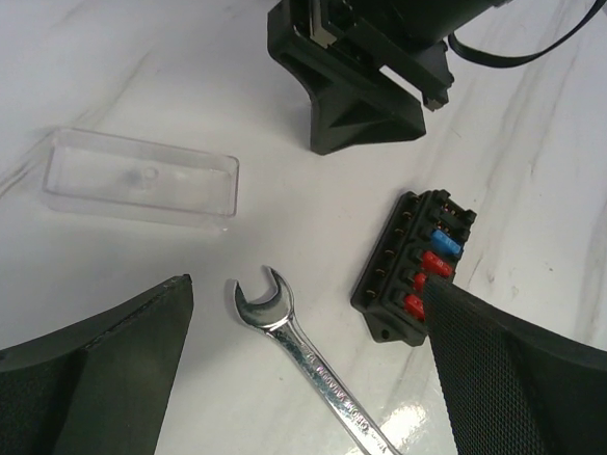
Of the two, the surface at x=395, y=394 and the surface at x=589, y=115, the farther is the surface at x=589, y=115.
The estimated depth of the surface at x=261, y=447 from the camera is 20.6cm.
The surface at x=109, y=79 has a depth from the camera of 24.1cm.
